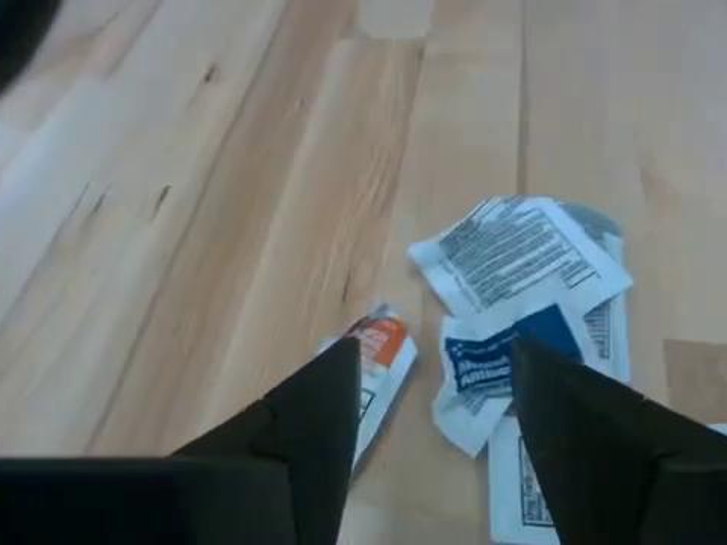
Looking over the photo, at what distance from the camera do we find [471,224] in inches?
6.42

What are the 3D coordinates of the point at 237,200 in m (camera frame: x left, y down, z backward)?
(0.049, -0.028, -0.195)

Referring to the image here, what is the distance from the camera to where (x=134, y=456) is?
5.72 inches

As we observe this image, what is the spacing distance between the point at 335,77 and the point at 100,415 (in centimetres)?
16.7

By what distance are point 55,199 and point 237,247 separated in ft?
0.297

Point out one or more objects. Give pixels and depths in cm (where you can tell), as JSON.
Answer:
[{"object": "orange-tipped packet", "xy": [377, 364], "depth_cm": 14.6}, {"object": "blue-print packet", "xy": [503, 364]}]

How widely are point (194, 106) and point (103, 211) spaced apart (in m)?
0.065

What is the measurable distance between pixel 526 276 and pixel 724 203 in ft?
0.253

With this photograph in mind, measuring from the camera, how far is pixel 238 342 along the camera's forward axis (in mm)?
160

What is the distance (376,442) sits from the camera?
5.32 inches

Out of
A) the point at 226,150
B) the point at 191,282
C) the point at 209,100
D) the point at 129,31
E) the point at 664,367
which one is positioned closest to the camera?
the point at 664,367

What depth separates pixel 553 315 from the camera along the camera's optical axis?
0.141 m

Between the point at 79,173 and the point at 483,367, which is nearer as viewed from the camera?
the point at 483,367

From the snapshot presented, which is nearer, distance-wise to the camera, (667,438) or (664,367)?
(667,438)

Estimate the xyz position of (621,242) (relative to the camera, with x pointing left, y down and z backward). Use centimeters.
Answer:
(-8.3, -1.0, -15.3)

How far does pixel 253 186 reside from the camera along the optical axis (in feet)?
0.648

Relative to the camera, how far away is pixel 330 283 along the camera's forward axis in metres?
0.167

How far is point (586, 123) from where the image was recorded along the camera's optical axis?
0.188 metres
